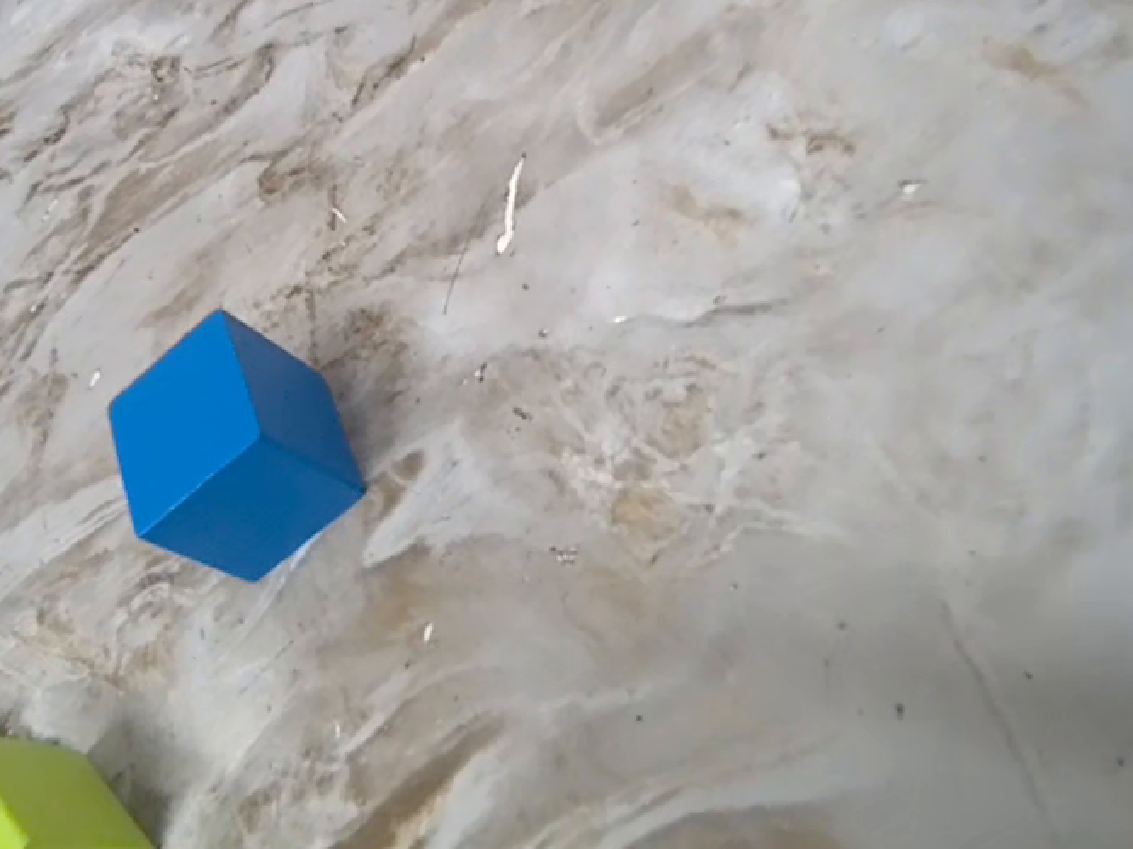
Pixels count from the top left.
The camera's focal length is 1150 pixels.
The blue cube — how wide is it in reality?
Answer:
roughly 4.2 cm
